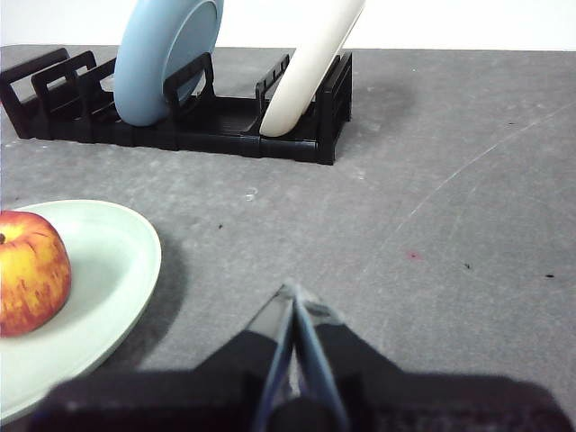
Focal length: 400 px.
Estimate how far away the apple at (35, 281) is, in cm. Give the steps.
Actual span ~ 7.2 cm
Edges: (35, 328), (36, 213)
Apparent span = sqrt((36 - 35)**2 + (328 - 213)**2) = 115 px
Distance from the camera = focal length * actual span / apparent span = 400 * 7.2 / 115 = 25.0 cm
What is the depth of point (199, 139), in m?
0.444
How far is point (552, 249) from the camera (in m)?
0.294
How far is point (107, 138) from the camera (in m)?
0.473
